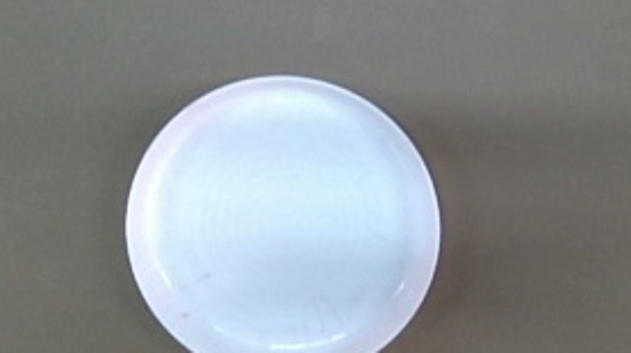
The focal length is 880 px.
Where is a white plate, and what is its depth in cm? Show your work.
Pixel: (283, 199)
Edges: (126, 228), (438, 228)
Size in the image = 438 - 126 = 312 px
Physical size ≈ 18.4 cm
Distance from the camera = focal length × physical size / size in the image = 880 × 18.4 / 312 = 51.9 cm
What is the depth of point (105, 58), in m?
0.521
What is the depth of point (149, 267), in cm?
52.7
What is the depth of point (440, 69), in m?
0.521
